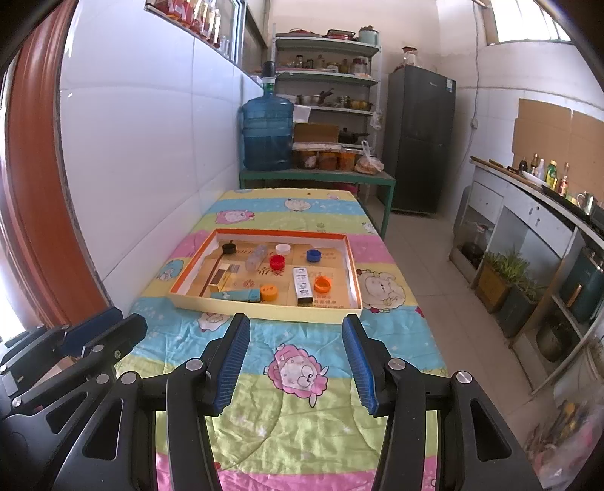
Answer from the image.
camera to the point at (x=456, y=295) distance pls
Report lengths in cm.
Approximately 113.8 cm
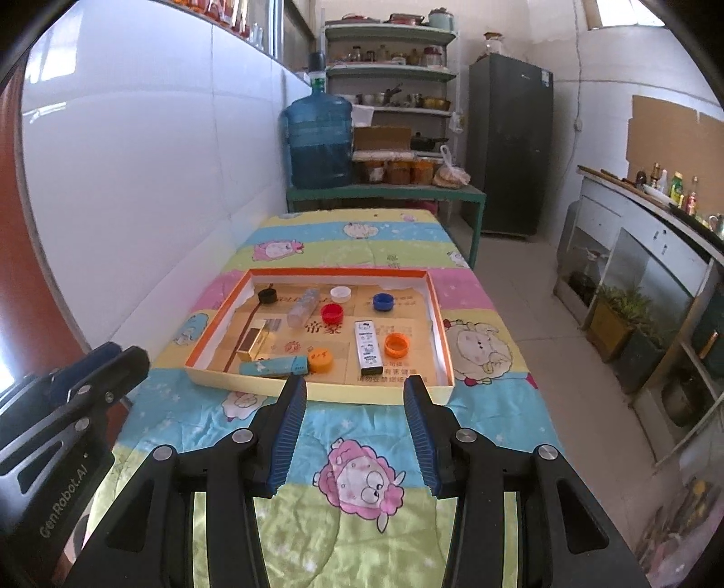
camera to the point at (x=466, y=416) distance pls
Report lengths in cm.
Approximately 25.8 cm
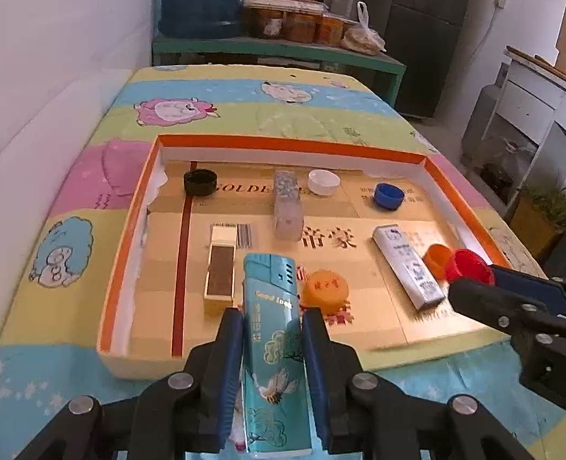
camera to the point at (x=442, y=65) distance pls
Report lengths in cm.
Approximately 185.3 cm
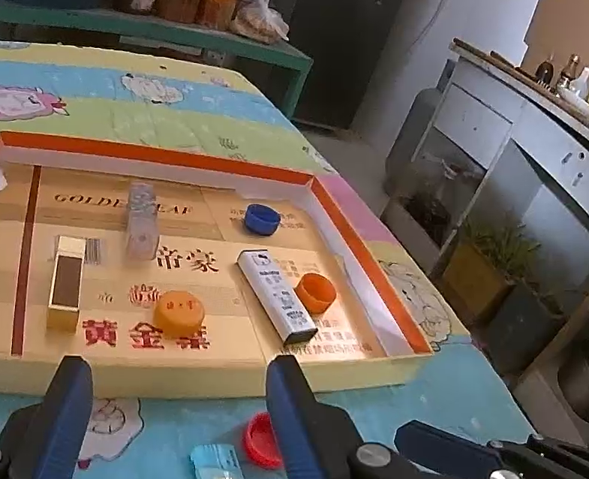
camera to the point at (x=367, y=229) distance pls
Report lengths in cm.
Approximately 49.3 cm
